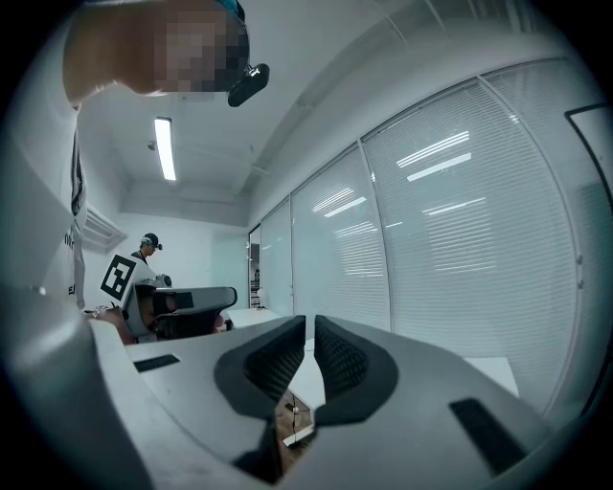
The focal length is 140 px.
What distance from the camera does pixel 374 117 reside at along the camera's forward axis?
89.7 cm

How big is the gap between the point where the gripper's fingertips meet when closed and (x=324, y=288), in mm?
1155

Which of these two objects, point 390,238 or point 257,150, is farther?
point 257,150

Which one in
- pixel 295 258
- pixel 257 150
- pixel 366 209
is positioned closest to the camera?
pixel 366 209

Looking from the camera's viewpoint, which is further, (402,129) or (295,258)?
(295,258)

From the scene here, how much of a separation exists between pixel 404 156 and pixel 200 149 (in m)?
2.88

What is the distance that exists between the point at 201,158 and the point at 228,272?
2.32 metres

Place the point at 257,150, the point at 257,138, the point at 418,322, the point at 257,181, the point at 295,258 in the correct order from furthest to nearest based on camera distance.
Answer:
the point at 257,181 > the point at 257,150 > the point at 257,138 > the point at 295,258 > the point at 418,322

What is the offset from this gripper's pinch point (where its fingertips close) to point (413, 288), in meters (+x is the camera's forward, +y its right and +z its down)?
(0.573, 0.590, 0.197)

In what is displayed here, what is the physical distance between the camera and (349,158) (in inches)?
44.28

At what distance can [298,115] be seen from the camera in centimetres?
170.6

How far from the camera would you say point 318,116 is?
1.49 metres

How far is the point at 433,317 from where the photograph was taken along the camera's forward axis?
1.843ft

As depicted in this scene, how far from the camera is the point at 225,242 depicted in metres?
2.95

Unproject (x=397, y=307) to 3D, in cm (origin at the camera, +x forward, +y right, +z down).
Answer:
(73.0, 52.9, 37.8)

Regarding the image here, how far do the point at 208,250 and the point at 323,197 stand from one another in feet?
8.87

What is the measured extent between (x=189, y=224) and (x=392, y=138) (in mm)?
3634

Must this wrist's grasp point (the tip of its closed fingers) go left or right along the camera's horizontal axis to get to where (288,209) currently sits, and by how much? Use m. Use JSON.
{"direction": "left", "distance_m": 0.238}

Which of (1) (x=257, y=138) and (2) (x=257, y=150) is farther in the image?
(2) (x=257, y=150)

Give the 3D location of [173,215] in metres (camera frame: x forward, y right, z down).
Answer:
(2.420, -2.876, -0.594)

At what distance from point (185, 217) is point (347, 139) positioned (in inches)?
132.21

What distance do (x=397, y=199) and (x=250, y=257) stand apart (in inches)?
120.54

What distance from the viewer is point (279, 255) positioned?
6.195ft

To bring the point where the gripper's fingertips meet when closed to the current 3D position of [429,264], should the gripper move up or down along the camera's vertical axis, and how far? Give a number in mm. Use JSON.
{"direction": "down", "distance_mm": 58}

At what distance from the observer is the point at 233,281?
2.83 m

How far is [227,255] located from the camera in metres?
2.91

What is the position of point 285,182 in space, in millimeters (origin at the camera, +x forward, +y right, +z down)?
(1944, -311, -867)
